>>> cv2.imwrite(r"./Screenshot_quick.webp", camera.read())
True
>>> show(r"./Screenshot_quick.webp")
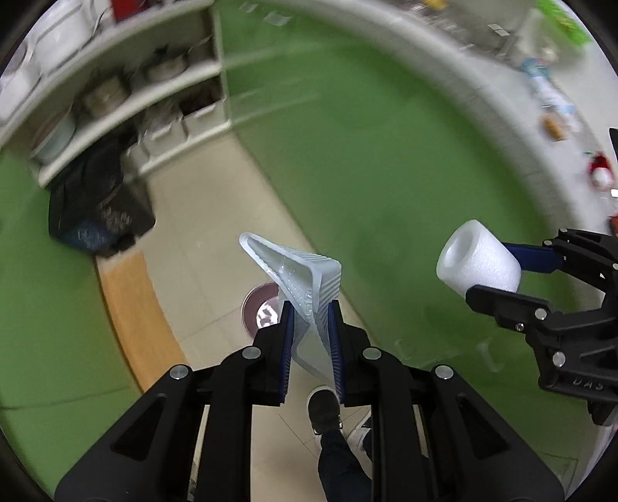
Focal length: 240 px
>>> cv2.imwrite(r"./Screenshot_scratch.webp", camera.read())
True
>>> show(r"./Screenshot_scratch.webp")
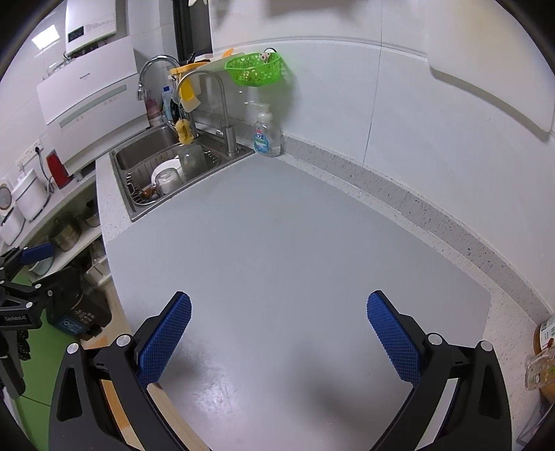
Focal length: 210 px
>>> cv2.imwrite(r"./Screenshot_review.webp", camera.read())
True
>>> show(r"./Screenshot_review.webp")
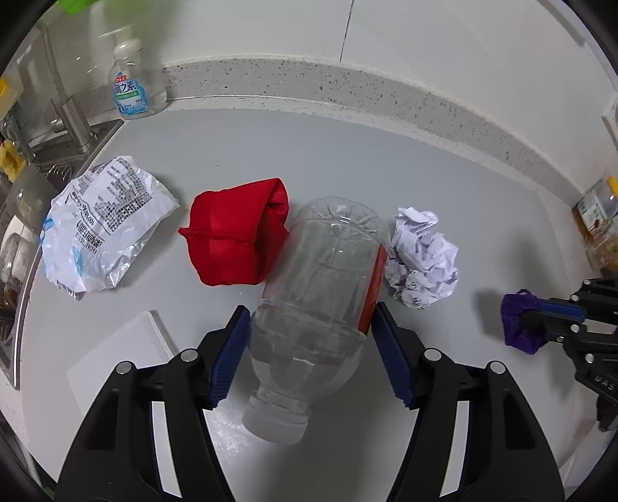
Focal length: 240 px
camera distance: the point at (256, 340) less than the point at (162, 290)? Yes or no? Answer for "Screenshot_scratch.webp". yes
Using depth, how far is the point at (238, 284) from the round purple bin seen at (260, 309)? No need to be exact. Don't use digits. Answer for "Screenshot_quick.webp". thirteen centimetres
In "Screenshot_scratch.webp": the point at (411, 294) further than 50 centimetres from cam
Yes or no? no
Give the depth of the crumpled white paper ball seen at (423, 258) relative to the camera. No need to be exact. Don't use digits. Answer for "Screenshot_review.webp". thirteen centimetres
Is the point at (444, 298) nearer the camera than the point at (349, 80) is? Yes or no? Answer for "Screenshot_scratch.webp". yes
